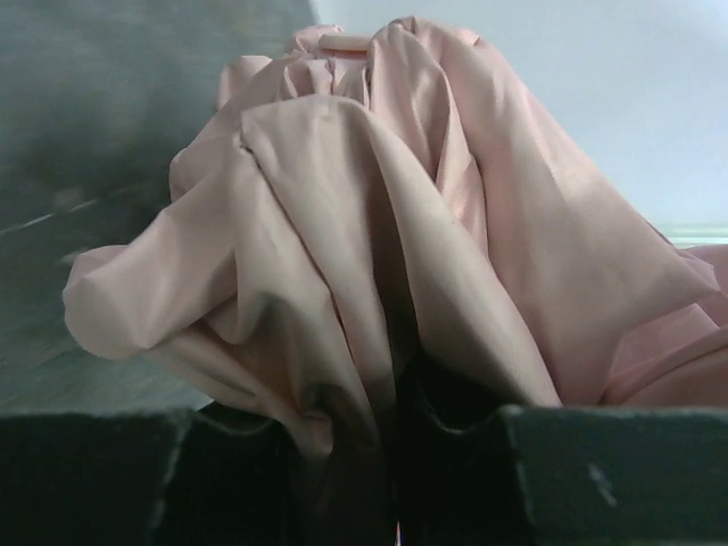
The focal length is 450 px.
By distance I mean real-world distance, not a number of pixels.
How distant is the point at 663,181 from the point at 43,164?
28.18 inches

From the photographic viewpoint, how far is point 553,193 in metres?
0.077

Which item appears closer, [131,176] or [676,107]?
[131,176]

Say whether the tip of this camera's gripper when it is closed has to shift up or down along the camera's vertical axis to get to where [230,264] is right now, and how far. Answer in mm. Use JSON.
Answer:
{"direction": "up", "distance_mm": 19}

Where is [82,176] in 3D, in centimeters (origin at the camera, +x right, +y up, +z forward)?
(-12.7, 4.4, 20.1)

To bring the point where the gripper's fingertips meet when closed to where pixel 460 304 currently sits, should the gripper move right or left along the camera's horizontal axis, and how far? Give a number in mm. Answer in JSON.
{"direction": "right", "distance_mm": 18}

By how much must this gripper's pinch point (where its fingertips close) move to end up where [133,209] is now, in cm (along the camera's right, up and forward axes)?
(-11.7, 5.1, 8.1)

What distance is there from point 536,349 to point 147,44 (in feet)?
0.847

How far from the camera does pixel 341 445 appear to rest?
0.077 metres

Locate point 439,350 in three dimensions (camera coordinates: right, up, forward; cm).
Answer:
(1.4, -1.4, 8.0)

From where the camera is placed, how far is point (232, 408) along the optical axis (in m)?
0.077

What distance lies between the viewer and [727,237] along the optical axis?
2.212 feet

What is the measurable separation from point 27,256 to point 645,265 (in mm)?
209

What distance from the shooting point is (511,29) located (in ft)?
1.533

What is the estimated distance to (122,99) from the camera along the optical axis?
0.730 feet

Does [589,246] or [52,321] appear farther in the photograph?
[52,321]

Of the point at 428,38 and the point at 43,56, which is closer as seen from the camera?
the point at 428,38

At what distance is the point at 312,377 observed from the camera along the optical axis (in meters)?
0.072

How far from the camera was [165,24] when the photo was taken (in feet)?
0.827

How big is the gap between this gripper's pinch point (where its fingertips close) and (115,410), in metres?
0.149

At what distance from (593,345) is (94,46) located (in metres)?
0.242

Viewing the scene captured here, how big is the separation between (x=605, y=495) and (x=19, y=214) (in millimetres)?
212

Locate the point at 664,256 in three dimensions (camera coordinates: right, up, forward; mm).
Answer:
(53, 3, 78)

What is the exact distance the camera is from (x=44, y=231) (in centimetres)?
18.4

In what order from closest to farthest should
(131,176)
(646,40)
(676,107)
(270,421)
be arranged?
1. (270,421)
2. (131,176)
3. (646,40)
4. (676,107)

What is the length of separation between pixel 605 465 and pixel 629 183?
720 mm

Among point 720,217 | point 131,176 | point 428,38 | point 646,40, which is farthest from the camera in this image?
point 720,217
